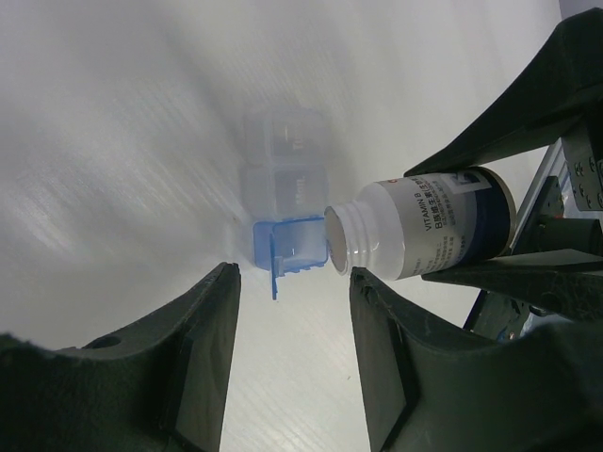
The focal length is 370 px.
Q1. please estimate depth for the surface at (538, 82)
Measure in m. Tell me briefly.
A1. Along the camera's viewing axis, the surface at (538, 82) is 0.13m out.

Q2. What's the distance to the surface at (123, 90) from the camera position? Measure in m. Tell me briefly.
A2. Measured from the camera, the surface at (123, 90) is 0.16m away.

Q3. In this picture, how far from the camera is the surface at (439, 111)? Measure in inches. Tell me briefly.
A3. From the lens, the surface at (439, 111) is about 13in away.

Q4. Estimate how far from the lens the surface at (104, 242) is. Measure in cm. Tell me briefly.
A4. The camera sees the surface at (104, 242) at a depth of 15cm.

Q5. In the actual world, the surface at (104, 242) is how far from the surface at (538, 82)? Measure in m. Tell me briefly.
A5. The distance from the surface at (104, 242) to the surface at (538, 82) is 0.18m.

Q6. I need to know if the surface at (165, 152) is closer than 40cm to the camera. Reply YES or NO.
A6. YES

